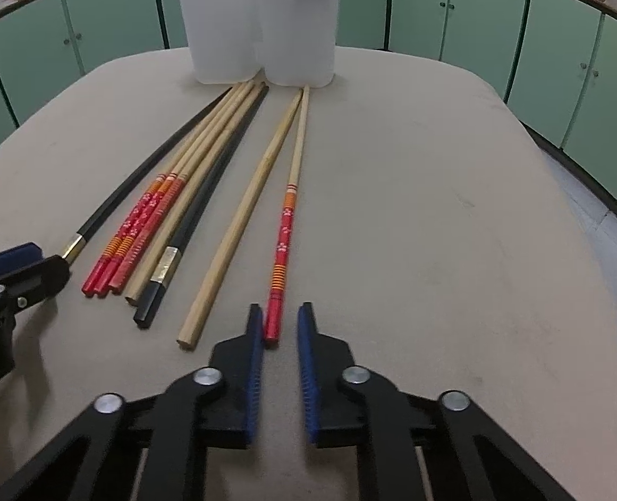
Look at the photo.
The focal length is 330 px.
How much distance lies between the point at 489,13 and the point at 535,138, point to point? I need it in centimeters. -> 63.7 centimeters
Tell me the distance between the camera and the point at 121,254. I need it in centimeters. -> 14.1 centimeters
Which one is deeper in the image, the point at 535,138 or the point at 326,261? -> the point at 535,138
